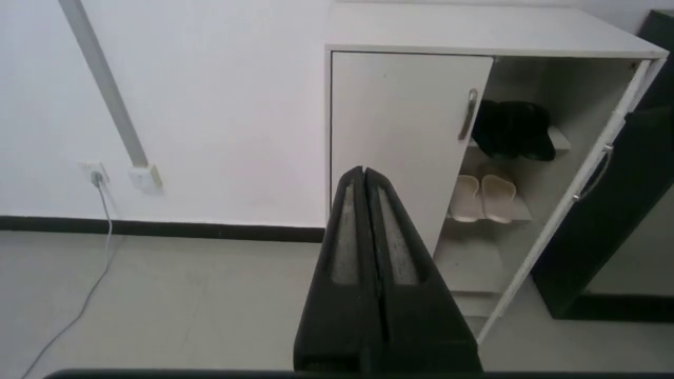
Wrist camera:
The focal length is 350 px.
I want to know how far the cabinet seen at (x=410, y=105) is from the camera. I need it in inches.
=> roughly 22.3 inches
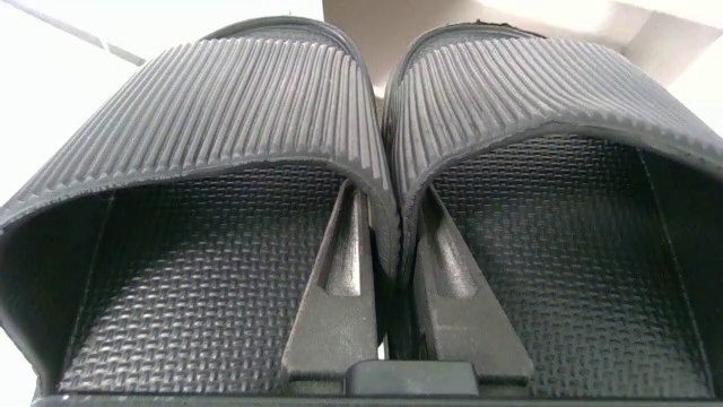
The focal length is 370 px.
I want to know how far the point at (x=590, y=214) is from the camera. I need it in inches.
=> roughly 5.9 inches
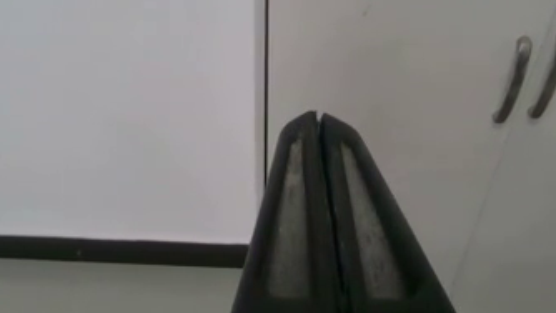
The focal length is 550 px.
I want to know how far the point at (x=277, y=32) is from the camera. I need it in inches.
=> roughly 18.7 inches
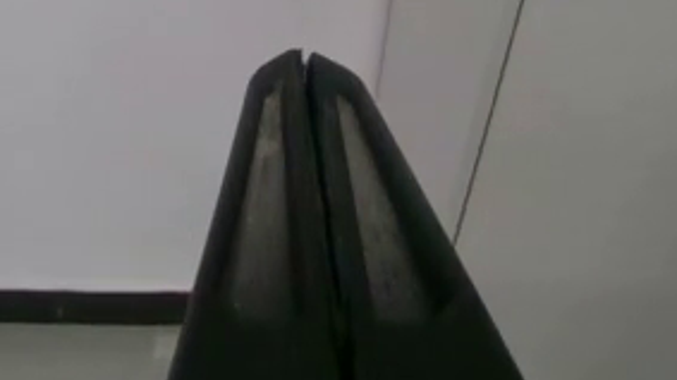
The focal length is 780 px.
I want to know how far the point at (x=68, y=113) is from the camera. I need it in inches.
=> roughly 31.5 inches
